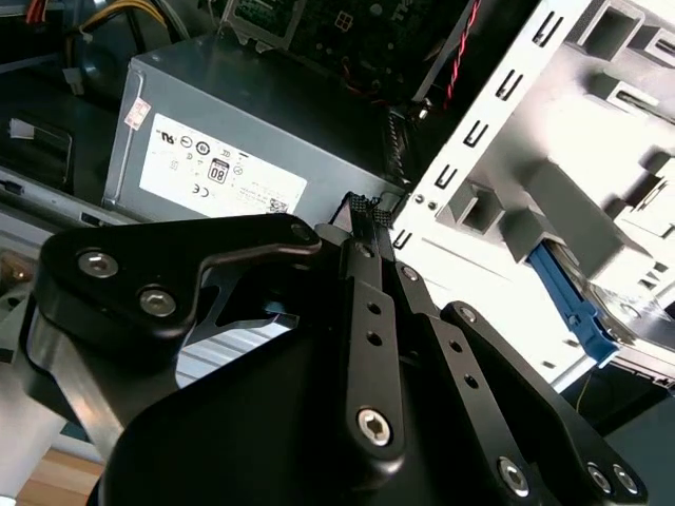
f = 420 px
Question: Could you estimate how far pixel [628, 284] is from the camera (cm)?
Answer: I'd estimate 24.6 centimeters.

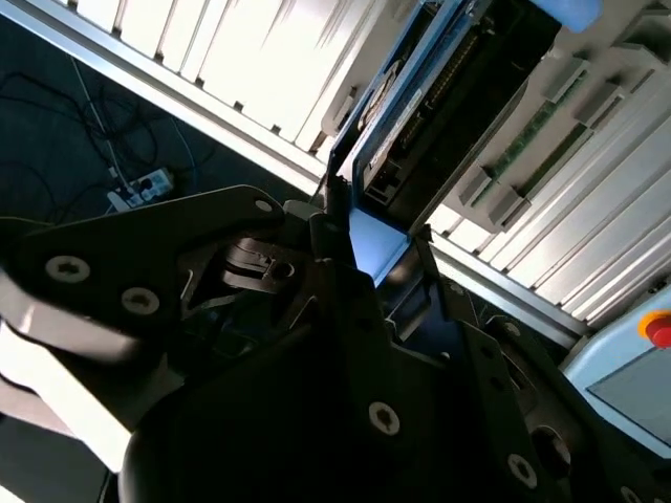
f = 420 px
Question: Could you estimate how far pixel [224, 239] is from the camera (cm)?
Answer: I'd estimate 9.6 centimeters.

